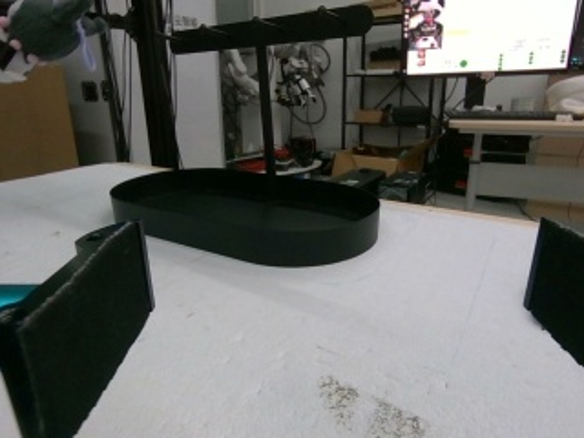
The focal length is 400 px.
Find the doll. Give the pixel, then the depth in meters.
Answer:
[37, 28], 0.376 meters

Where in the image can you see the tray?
(256, 229)

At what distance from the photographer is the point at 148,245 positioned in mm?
349

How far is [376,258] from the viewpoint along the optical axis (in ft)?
1.044

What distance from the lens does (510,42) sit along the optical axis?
1465mm

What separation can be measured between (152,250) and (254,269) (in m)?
0.099

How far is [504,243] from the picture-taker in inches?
13.30

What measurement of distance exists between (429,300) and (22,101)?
6.919 ft

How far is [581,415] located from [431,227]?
23.0cm

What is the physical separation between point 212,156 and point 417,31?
1569 millimetres

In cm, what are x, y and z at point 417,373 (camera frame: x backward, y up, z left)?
(-19.1, -7.5, -6.1)

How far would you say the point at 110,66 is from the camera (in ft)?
4.842

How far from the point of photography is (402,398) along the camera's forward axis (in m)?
0.176

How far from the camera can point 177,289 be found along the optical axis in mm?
276

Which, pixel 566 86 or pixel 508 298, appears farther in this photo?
pixel 566 86

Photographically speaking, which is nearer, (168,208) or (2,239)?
(2,239)

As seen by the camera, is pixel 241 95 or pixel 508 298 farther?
pixel 241 95

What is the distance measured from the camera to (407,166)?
2621 millimetres

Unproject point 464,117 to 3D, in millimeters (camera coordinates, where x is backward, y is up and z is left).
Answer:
(-1409, 363, -617)
